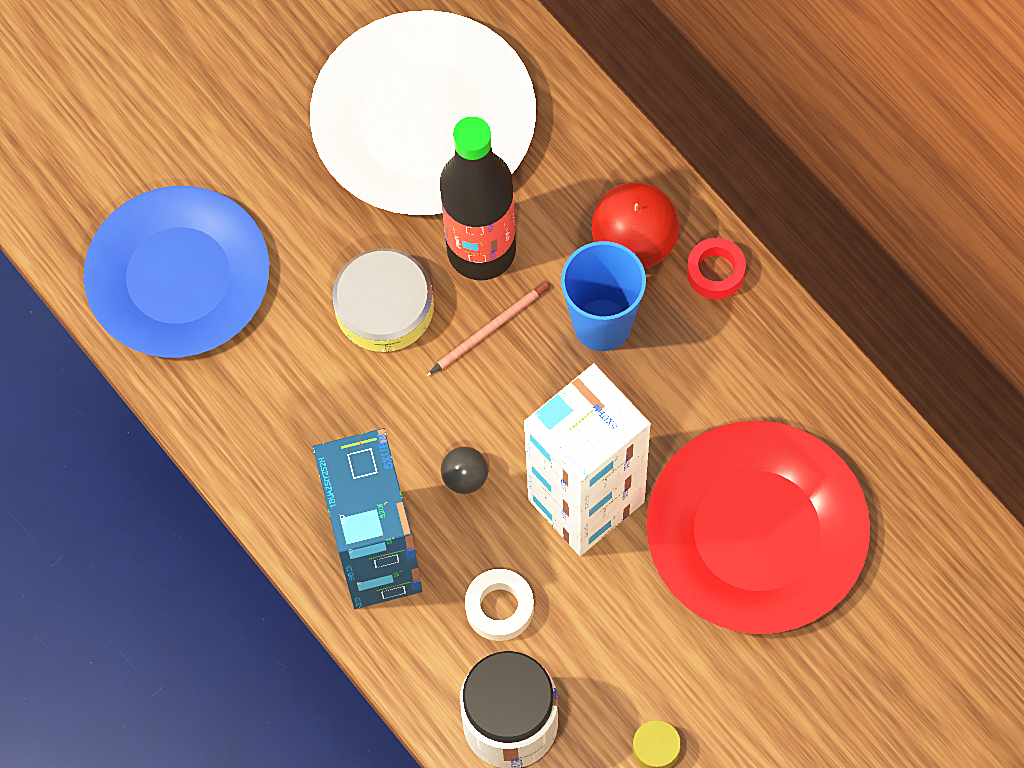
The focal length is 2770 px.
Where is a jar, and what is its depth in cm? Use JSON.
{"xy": [509, 710], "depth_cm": 216.2}
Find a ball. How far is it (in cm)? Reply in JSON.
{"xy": [464, 470], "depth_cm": 229.4}
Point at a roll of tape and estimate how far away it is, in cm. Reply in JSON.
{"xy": [716, 250], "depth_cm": 238.7}
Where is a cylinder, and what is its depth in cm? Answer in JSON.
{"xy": [656, 745], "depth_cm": 222.7}
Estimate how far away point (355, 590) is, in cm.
224.5
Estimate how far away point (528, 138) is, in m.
2.42
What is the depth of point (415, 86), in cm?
245.6
